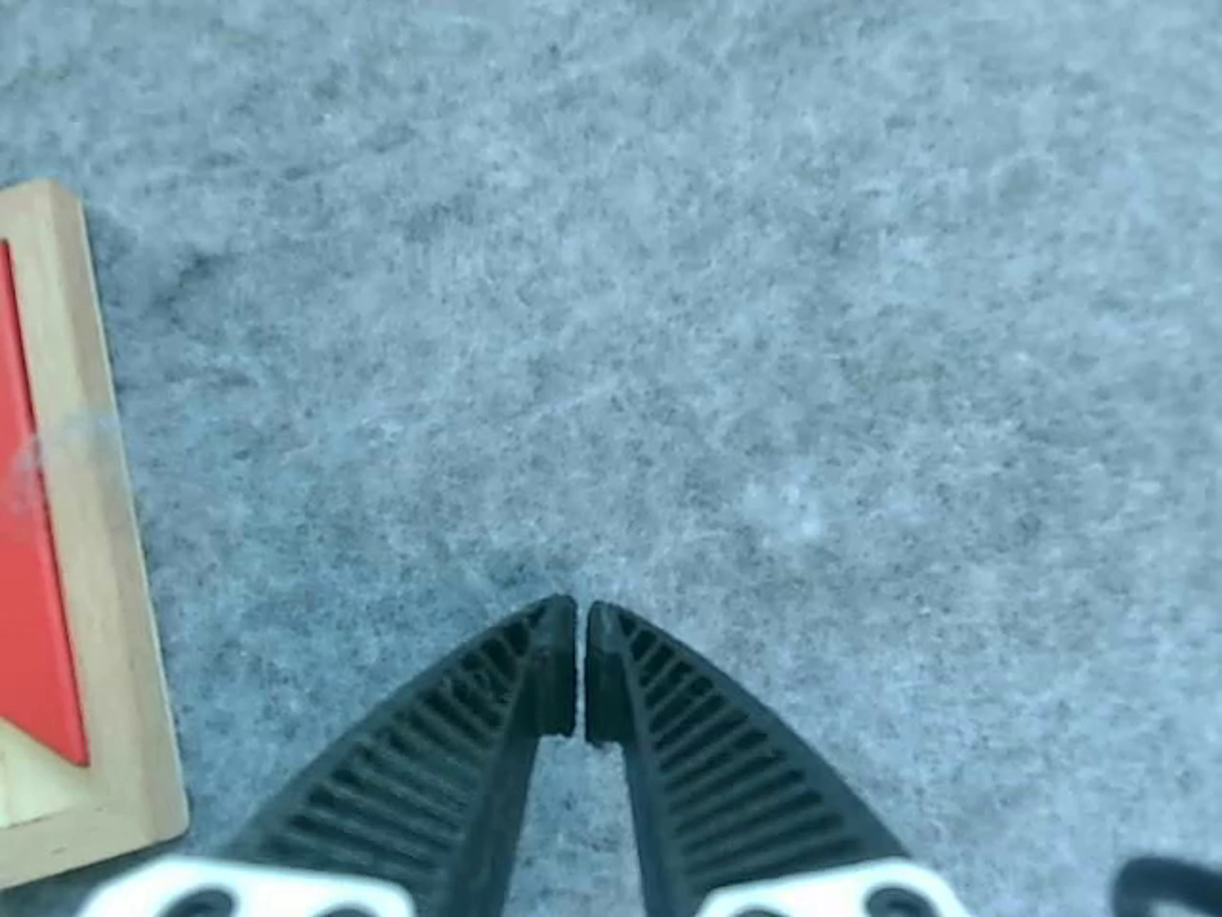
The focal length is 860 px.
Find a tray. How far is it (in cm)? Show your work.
Location: (96, 574)
Endpoints: (94, 277), (94, 862)
Size in pixels = 862 - 277 = 585 px
True size ~ 10.3 cm
Depth = focal length * true size / size in pixels = 860 * 10.3 / 585 = 15.1 cm
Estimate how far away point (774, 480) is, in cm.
13.9
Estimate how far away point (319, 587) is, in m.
0.146
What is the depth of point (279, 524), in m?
0.149
